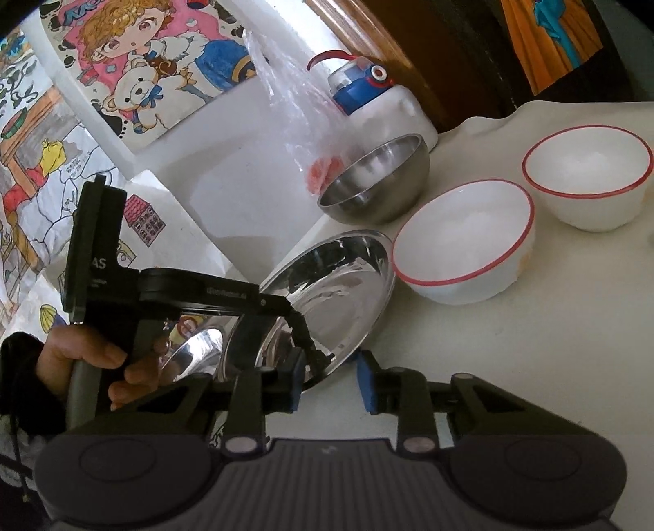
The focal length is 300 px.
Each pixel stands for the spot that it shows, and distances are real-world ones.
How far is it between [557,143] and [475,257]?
0.332 feet

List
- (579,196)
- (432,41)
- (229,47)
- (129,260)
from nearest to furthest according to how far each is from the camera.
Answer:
(579,196) → (129,260) → (229,47) → (432,41)

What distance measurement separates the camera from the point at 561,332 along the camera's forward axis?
106 millimetres

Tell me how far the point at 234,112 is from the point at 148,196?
166 millimetres

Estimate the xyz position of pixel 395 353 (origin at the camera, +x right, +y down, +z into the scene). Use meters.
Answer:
(0.037, 0.040, 0.168)

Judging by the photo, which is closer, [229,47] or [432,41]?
[229,47]

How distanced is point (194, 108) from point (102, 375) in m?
0.35

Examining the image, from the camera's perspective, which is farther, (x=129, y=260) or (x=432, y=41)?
(x=432, y=41)

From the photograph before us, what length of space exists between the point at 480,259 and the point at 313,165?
26.7cm

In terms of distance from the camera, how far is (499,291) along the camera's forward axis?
5.27 inches

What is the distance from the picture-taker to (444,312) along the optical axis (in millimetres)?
165

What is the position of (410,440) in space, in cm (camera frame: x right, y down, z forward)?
(1.7, 3.4, 5.8)

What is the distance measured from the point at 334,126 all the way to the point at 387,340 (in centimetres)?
25.5

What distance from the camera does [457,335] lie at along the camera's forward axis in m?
0.15

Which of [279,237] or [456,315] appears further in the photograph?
[279,237]

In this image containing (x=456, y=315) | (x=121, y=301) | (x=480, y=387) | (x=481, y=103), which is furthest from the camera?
(x=481, y=103)

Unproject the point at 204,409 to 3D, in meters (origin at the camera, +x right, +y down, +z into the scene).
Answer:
(-0.034, 0.034, 0.072)

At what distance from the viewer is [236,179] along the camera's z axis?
0.37 meters

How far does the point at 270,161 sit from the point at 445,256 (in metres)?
0.30

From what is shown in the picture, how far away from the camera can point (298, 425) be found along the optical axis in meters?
0.17

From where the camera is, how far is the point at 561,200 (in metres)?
0.11

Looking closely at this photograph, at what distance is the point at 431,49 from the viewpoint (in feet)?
1.18

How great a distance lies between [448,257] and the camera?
184mm
